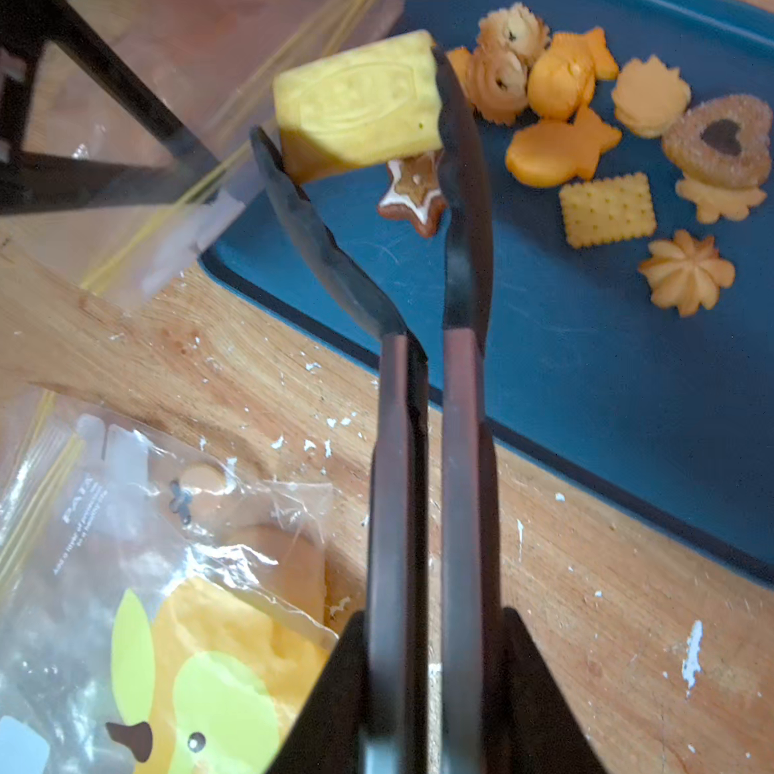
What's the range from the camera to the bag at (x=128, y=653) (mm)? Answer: Roughly 200 mm from the viewpoint.
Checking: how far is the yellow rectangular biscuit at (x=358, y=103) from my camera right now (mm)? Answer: 124 mm from the camera.
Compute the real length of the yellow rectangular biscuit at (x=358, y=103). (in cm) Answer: It's about 4.6 cm long.
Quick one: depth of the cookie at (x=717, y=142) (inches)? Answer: Looks like 8.9 in.
